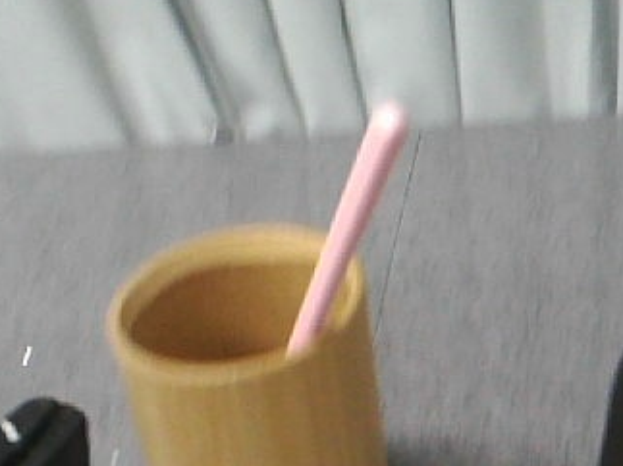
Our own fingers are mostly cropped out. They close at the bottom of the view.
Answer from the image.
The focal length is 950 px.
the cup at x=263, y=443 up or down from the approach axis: down
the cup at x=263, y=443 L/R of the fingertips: left
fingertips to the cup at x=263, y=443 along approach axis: 137 millimeters
